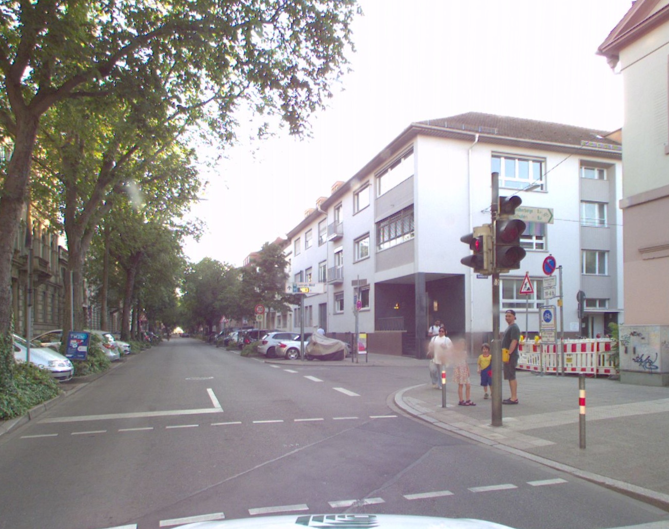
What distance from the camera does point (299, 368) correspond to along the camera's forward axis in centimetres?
1849

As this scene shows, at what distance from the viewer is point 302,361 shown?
22.2 m

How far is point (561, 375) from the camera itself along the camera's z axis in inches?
568

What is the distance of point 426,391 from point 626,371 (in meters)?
5.11

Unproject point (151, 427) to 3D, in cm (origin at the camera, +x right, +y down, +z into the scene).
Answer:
(-285, 250, 740)

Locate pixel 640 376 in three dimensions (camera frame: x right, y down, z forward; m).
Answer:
(7.32, 2.66, 11.67)

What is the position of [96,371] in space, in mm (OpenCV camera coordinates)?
(-7681, 3421, 15551)

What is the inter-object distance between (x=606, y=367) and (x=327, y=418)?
364 inches

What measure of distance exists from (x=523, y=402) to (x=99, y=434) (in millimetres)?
7519

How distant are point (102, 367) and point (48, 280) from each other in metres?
22.8

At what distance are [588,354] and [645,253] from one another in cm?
331

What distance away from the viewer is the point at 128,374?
657 inches

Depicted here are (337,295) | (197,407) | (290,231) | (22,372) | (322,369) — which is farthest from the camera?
(290,231)

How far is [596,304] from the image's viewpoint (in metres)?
28.0

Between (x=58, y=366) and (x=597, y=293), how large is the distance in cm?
2559

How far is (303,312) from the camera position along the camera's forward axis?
44821 mm

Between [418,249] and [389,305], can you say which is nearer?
[418,249]

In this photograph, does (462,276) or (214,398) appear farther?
(462,276)

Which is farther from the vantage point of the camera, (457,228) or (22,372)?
(457,228)

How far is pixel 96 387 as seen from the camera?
1316 cm

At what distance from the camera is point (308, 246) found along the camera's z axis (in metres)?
44.0

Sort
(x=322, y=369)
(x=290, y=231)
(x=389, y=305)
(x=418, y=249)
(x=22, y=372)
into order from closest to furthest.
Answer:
(x=22, y=372)
(x=322, y=369)
(x=418, y=249)
(x=389, y=305)
(x=290, y=231)

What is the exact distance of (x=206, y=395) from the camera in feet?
35.6
